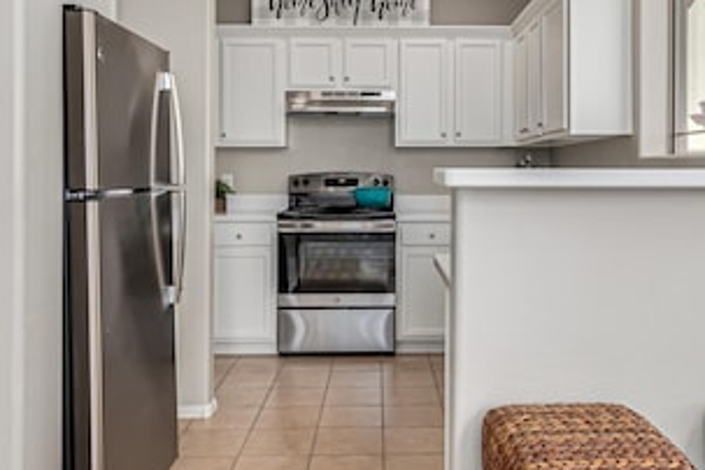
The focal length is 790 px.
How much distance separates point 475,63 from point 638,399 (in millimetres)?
3820

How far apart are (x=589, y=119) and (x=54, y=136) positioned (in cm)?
276

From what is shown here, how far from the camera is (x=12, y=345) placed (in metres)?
1.78

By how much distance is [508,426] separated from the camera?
1.68 m

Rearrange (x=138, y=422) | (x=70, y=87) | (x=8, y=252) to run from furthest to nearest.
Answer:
(x=138, y=422)
(x=70, y=87)
(x=8, y=252)

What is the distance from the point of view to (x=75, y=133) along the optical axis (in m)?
2.14

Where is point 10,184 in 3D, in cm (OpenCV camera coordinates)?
(-74, -11, 175)

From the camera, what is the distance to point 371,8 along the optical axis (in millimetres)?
5391

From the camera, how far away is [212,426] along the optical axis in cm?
389

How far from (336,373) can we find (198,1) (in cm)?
232

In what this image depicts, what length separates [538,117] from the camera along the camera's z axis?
458 centimetres

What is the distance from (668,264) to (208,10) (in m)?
2.79

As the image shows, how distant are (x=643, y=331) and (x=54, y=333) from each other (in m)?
1.45

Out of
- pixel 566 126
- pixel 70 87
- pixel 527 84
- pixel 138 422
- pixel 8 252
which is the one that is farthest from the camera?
pixel 527 84

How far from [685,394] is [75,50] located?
178 cm

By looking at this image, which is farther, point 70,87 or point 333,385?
point 333,385

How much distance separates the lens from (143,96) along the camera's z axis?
102 inches

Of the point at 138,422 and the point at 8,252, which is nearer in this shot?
the point at 8,252

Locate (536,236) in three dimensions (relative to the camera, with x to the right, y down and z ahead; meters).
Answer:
(0.43, 0.00, 1.83)

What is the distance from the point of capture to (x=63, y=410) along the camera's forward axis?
7.31 ft

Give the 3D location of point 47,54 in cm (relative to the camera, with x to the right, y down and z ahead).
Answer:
(-74, -44, 194)

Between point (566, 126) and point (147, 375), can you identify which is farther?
point (566, 126)

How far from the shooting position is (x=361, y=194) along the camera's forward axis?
5431mm
